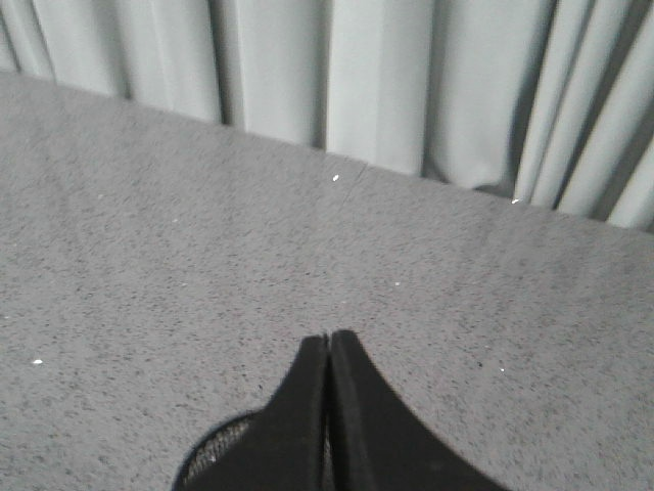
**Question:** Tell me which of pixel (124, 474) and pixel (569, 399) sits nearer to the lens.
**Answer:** pixel (124, 474)

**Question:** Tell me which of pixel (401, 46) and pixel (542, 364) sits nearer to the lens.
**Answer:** pixel (542, 364)

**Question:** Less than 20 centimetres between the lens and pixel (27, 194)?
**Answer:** no

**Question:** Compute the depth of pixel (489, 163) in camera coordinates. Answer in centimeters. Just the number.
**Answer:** 62.3

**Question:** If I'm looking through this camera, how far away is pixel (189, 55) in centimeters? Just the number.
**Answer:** 63.1

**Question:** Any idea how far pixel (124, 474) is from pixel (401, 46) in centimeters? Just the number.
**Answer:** 46.1

